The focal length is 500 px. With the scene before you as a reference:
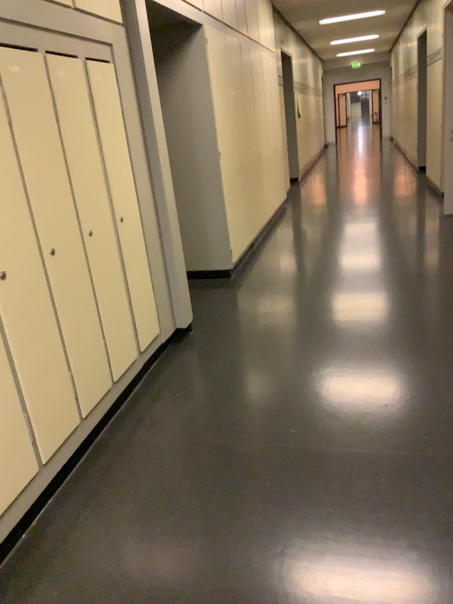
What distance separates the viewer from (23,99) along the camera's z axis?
196cm

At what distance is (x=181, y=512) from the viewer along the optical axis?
193cm

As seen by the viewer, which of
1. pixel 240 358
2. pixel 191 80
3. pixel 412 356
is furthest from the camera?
pixel 191 80

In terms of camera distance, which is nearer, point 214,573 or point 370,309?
point 214,573

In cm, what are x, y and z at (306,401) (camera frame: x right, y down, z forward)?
(42, 54, 258)

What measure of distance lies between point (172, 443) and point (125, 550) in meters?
0.61

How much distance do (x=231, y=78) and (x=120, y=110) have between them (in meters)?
2.47

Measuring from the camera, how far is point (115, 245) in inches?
104

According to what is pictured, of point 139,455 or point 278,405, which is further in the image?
point 278,405

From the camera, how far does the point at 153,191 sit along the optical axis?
10.2ft

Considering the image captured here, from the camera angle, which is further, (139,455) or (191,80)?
(191,80)

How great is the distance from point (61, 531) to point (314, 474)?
1.01 metres

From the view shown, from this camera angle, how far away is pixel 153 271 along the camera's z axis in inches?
123

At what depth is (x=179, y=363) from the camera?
3158mm

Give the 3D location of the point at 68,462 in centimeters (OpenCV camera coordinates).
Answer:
(-71, 76, 229)

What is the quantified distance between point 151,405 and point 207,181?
2.39 m

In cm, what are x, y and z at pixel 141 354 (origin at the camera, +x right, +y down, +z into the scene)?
(-49, 34, 296)

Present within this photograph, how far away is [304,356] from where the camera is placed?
3051mm

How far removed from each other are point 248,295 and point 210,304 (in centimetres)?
33

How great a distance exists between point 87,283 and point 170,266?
3.38ft

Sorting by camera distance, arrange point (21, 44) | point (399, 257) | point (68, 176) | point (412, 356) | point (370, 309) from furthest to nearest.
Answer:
1. point (399, 257)
2. point (370, 309)
3. point (412, 356)
4. point (68, 176)
5. point (21, 44)

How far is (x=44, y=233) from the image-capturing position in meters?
2.06

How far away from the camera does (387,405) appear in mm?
2439
